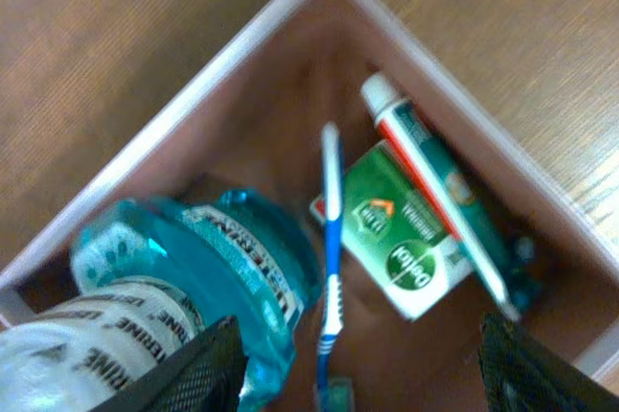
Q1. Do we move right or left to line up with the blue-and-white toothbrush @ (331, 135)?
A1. left

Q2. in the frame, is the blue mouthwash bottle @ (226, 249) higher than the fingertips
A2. yes

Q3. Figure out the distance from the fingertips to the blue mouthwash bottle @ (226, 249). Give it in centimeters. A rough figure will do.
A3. 6

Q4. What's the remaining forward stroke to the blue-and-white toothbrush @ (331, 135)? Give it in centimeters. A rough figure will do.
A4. 12

